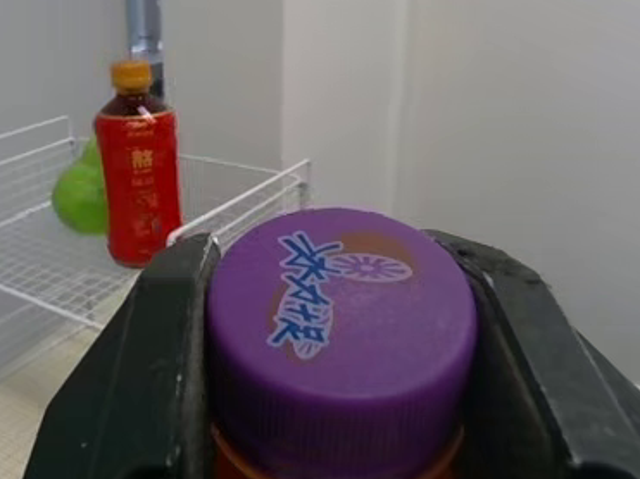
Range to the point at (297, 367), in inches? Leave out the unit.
2.8

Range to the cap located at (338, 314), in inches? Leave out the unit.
3.0

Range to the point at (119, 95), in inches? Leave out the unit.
14.9

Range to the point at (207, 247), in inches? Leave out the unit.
3.5

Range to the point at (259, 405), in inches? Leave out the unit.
2.8

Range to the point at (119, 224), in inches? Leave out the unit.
15.9

